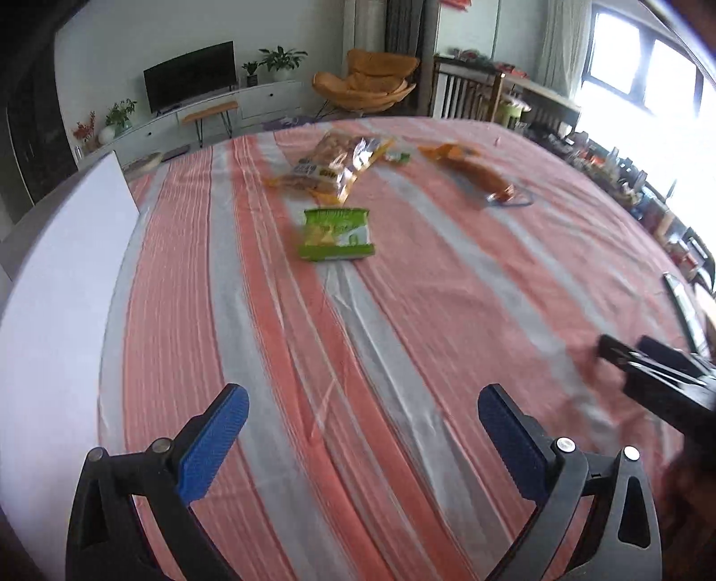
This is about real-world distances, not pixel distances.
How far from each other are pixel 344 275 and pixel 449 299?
2.94 inches

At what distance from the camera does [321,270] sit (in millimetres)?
195

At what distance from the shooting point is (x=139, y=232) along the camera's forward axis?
229 millimetres

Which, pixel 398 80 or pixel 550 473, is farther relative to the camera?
pixel 398 80

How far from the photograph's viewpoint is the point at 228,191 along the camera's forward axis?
0.875 ft

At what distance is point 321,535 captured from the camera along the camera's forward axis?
0.312 ft

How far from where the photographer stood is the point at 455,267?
0.202 meters

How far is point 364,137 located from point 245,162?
0.540 ft

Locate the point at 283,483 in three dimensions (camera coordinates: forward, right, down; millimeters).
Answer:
(110, -38, 85)

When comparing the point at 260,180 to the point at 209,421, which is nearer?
the point at 209,421

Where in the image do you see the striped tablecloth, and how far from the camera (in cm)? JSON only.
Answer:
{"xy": [425, 313], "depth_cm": 17.5}

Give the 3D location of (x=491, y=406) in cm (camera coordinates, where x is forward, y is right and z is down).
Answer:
(9.4, 5.0, 3.8)

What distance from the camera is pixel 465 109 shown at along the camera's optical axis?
1.600 meters

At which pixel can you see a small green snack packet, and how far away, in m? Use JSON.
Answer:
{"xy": [337, 233], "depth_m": 0.205}

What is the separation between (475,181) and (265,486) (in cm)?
34.3

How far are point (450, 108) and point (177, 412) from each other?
8.011ft

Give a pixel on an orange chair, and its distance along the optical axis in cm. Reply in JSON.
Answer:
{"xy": [365, 85], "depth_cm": 155.6}

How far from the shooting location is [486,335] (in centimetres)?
16.5

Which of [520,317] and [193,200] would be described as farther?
[193,200]

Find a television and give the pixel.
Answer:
(190, 76)

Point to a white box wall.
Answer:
(58,291)

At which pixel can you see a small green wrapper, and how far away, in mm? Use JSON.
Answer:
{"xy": [398, 157], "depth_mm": 324}

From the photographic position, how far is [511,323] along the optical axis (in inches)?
6.74
